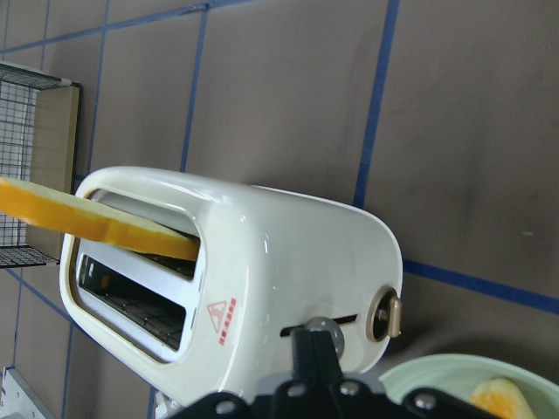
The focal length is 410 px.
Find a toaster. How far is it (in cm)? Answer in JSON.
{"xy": [203, 326], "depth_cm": 21.5}
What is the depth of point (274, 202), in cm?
22.1
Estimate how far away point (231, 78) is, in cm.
44.9
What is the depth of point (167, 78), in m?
0.53
